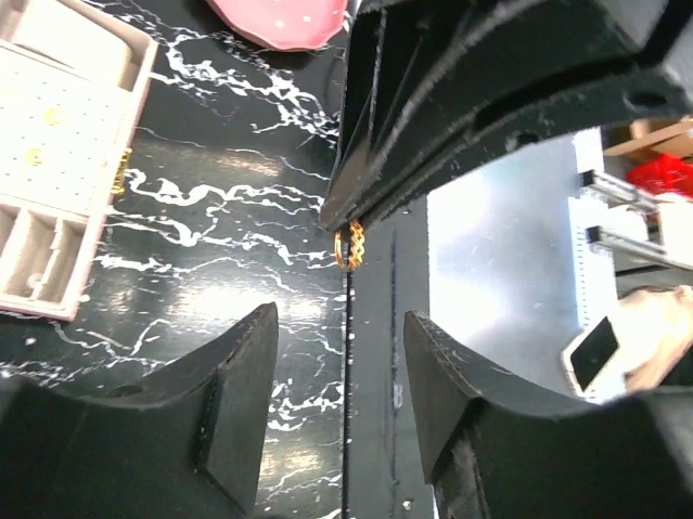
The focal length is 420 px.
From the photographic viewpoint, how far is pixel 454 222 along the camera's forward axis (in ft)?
1.976

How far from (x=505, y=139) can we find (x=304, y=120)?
1.355ft

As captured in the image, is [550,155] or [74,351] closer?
[74,351]

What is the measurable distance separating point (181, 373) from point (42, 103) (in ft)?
1.017

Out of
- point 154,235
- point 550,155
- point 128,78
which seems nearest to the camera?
point 128,78

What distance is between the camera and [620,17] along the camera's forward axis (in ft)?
0.244

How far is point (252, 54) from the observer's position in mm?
479

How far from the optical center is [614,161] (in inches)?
108.30

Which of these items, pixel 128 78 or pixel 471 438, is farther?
pixel 128 78

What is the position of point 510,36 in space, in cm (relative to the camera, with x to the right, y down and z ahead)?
(3.4, -4.6, 8.6)

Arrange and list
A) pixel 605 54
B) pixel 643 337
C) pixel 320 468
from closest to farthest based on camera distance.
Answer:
1. pixel 605 54
2. pixel 320 468
3. pixel 643 337

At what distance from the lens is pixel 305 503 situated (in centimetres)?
42.4

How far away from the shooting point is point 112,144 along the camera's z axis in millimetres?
314

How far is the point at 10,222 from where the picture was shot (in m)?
0.300

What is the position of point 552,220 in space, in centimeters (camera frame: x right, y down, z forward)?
(35.8, -6.8, 73.0)

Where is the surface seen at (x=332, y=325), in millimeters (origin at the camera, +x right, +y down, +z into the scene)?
(-16, 74, 475)

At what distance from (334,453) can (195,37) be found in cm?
46.8

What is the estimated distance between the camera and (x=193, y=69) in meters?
0.440

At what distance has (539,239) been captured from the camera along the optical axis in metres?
0.702

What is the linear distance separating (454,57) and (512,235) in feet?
2.023

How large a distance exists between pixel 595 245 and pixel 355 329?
0.564 metres

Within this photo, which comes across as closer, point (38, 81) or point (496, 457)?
point (496, 457)
